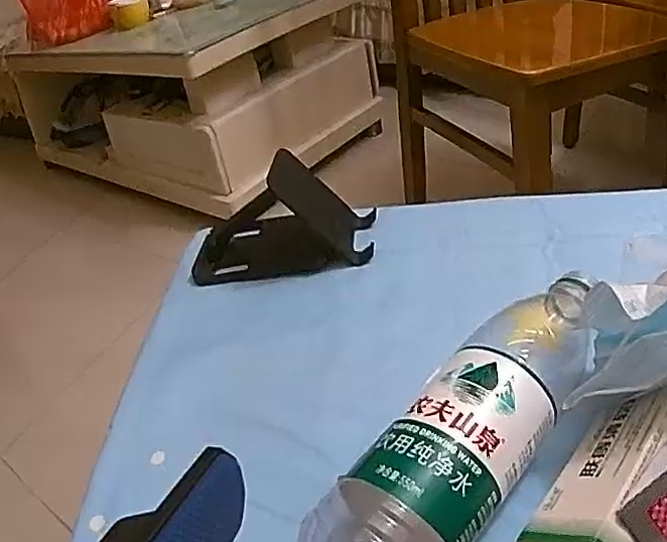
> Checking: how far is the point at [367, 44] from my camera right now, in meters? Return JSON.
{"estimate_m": 1.646}
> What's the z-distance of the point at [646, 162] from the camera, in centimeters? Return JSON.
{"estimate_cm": 135.8}
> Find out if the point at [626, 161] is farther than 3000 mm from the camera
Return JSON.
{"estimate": false}
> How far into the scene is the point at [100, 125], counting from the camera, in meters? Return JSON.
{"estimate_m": 1.765}
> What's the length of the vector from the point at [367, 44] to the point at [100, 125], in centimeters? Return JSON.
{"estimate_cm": 83.6}
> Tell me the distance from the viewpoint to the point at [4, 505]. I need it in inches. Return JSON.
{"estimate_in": 37.7}
